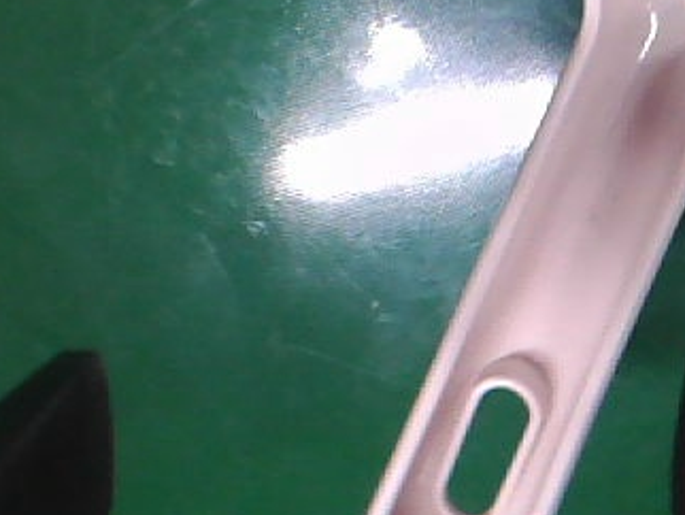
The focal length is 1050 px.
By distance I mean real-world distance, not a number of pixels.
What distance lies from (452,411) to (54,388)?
0.099 meters

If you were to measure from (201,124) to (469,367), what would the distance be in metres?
0.138

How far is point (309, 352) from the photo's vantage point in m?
0.307

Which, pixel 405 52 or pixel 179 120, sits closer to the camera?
pixel 405 52

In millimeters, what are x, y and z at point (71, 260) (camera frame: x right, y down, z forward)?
(-83, 1, 330)

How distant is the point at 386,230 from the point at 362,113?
33 millimetres

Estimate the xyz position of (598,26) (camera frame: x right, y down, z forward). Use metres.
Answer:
(0.045, -0.041, 0.181)

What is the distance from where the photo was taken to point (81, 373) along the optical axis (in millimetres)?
114

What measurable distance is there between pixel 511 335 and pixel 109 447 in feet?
0.286

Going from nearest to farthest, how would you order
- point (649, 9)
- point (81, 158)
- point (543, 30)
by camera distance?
point (649, 9) → point (543, 30) → point (81, 158)

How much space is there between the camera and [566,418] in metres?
0.187

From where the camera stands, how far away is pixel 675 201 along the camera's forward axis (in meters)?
0.179

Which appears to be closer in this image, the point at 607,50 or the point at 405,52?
the point at 607,50

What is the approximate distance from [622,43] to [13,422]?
0.411 ft

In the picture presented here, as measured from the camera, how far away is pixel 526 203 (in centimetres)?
18.8

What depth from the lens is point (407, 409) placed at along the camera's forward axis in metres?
0.299

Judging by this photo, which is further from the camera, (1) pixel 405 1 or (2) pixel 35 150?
(2) pixel 35 150

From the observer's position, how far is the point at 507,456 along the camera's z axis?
27.9cm

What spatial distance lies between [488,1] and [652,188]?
0.093m

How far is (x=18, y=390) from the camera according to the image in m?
0.110

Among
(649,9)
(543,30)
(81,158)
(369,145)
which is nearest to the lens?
(649,9)

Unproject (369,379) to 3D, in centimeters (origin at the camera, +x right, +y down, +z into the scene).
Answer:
(0.7, 3.4, 30.2)

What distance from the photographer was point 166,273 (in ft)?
1.045
